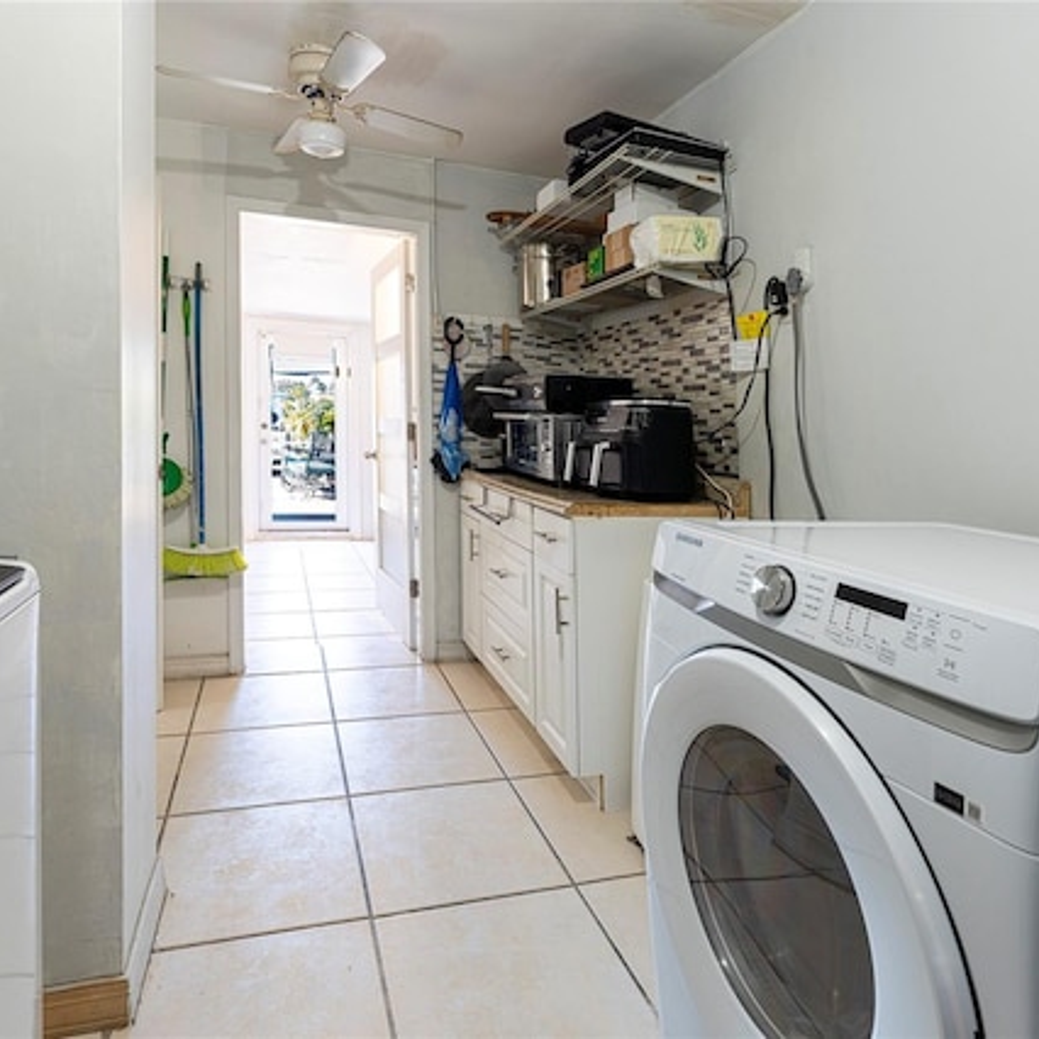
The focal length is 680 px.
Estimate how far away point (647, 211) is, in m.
2.271
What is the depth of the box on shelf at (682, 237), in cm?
209.5
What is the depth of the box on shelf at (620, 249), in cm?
231.2
